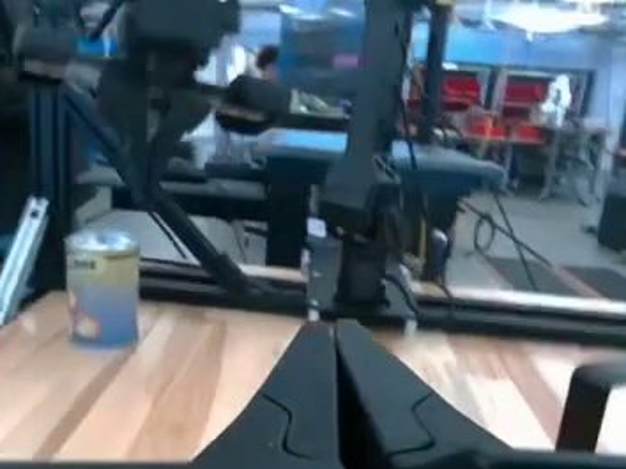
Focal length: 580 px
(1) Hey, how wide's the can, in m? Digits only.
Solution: 0.064
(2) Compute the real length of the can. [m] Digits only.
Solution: 0.113
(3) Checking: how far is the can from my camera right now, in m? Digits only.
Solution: 0.530
